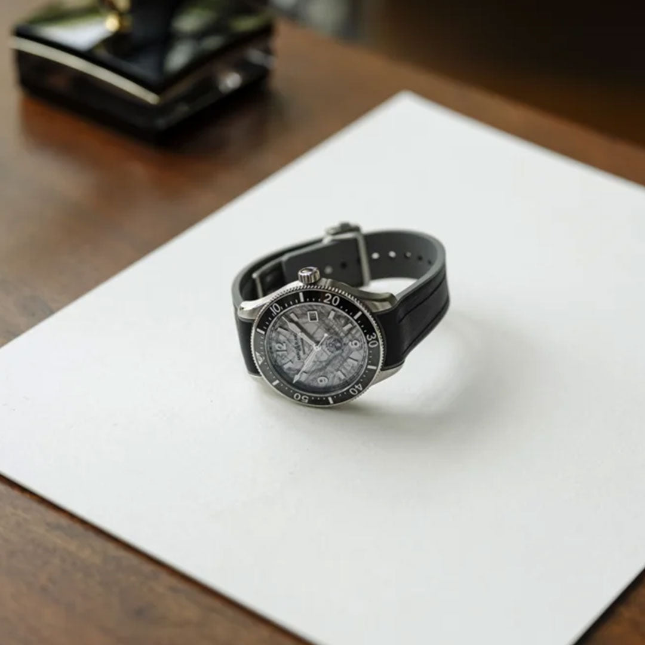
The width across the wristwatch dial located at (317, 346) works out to 1.6 inches.
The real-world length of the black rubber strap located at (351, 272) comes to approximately 2.7 inches.
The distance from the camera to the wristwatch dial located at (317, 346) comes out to 25.0 inches.
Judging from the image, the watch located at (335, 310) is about 2.7 inches long.
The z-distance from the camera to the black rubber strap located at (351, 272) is 27.1 inches.
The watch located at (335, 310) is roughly 1.9 inches across.
